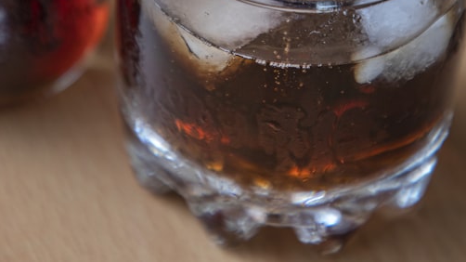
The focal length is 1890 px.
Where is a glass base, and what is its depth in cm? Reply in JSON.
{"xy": [280, 207], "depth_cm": 45.0}
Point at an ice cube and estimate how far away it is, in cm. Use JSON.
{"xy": [213, 4], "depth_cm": 42.0}
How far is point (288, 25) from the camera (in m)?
0.414
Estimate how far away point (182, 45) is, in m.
0.431
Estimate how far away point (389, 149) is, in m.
0.441
